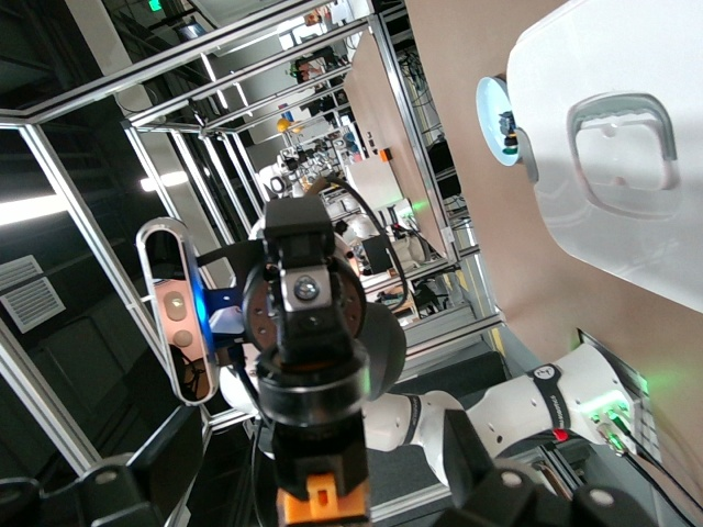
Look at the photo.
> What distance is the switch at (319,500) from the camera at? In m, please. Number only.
0.173
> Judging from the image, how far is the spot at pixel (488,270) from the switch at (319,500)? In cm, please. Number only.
138.4
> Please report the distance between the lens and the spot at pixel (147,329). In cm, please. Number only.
142.5
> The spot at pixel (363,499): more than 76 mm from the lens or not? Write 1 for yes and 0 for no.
1
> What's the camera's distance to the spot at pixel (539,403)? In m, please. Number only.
0.801
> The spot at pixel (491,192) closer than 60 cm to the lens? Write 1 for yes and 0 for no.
0
